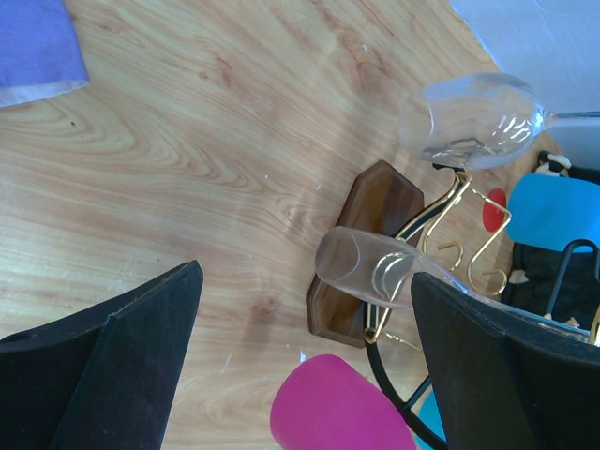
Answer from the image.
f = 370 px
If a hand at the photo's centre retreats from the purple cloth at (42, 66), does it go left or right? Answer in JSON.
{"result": "right"}
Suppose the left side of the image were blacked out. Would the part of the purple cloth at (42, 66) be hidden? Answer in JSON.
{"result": "yes"}
